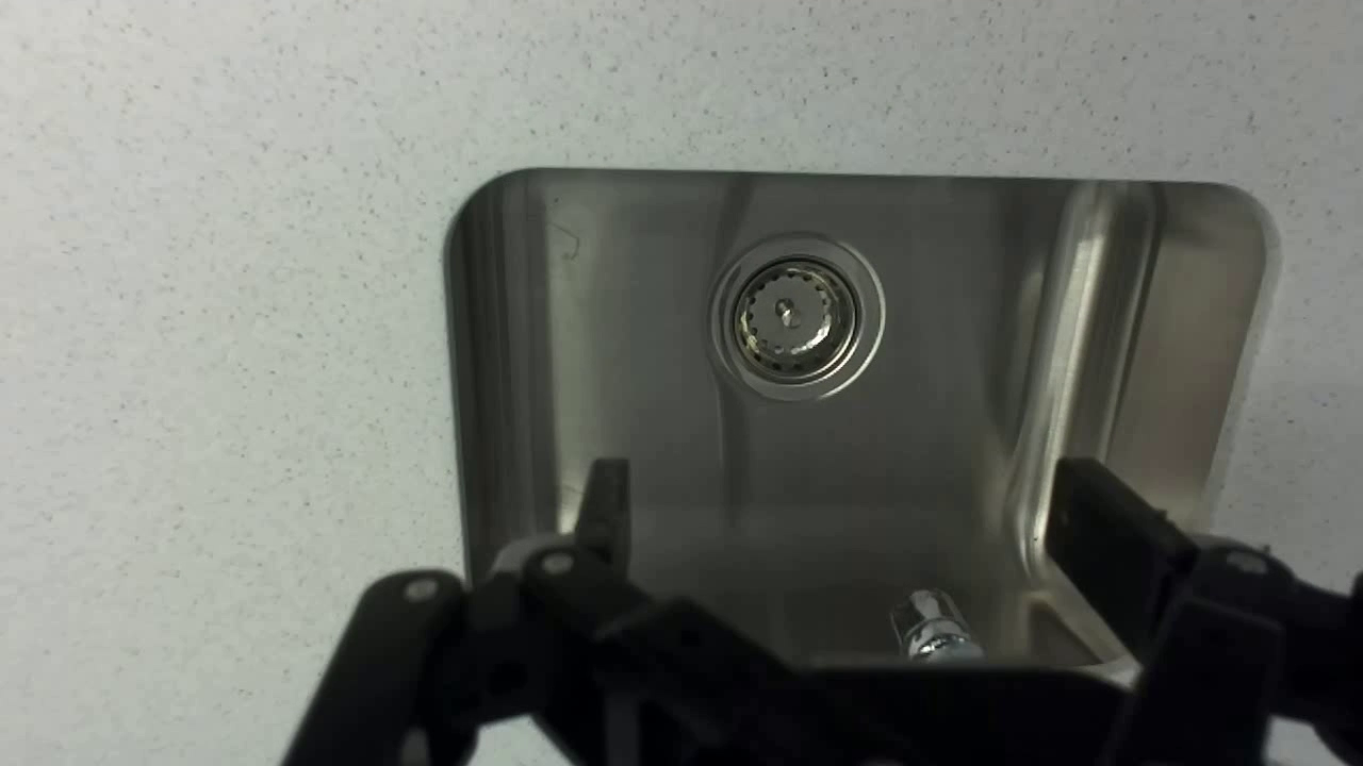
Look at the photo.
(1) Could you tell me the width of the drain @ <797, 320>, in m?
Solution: around 0.115 metres
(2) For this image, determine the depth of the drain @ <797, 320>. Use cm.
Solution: around 53.7 centimetres
